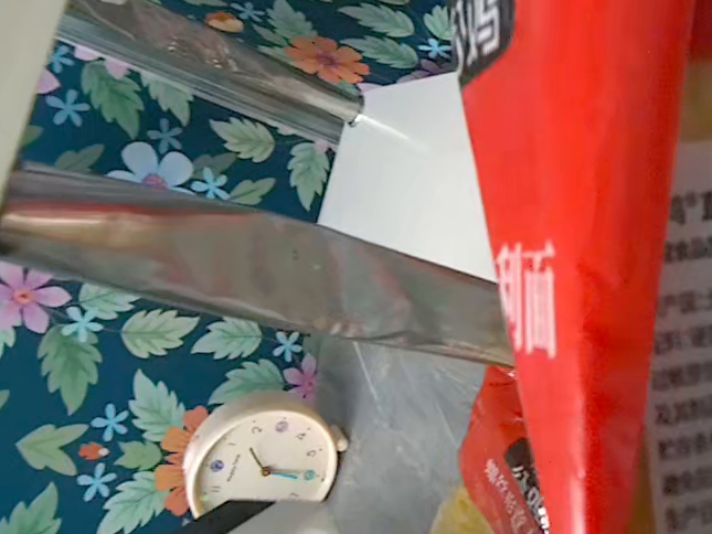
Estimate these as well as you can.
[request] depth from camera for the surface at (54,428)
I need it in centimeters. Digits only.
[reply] 81.5
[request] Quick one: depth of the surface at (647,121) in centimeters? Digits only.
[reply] 7.6
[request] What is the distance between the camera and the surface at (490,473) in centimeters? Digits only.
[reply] 42.1
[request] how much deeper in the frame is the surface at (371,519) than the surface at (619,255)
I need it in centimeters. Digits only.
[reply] 59.9
